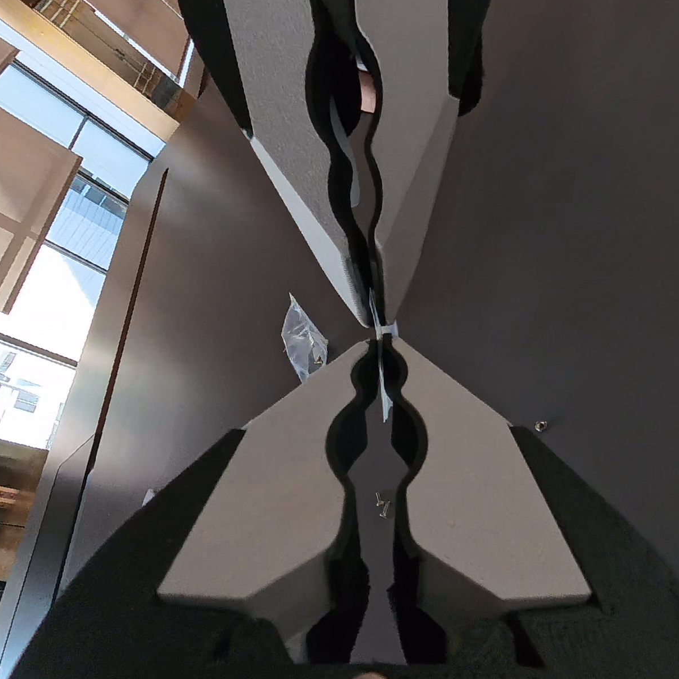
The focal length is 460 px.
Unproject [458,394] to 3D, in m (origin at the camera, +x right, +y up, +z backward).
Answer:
(0.029, -0.013, -0.103)

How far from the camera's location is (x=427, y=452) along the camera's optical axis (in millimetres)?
86

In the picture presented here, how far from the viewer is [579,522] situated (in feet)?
0.224

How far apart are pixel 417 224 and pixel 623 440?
92 millimetres

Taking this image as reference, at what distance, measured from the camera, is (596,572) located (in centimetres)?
6.1

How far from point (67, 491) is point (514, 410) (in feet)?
1.658

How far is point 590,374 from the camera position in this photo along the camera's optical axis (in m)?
0.148

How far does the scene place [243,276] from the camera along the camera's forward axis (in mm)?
406

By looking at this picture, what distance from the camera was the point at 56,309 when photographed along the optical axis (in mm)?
4332

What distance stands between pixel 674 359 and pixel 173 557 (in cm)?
14.6

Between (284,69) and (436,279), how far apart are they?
12.0cm

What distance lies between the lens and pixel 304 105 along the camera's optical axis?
13.7cm

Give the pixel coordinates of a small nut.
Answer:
[540,425]

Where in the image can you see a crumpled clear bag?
[305,340]

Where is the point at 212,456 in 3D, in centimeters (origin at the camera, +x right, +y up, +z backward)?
(-2.4, -2.4, -9.0)

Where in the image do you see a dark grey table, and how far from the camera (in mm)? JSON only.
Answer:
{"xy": [664, 252], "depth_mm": 149}

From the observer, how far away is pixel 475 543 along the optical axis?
0.219 ft
